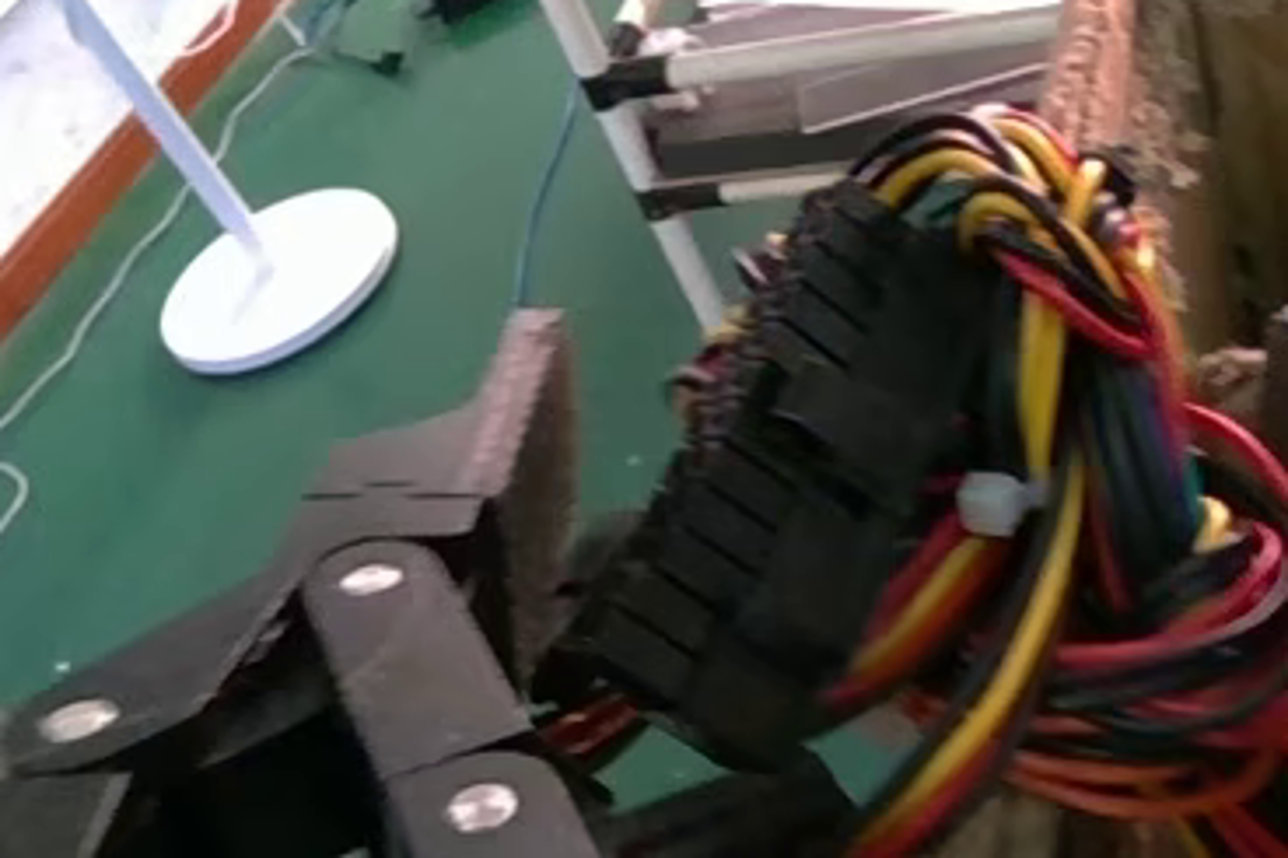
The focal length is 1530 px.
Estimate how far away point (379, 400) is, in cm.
180.2
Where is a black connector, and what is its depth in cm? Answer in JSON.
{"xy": [757, 562], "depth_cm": 12.5}
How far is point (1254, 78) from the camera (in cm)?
24.4
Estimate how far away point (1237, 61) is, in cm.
24.3
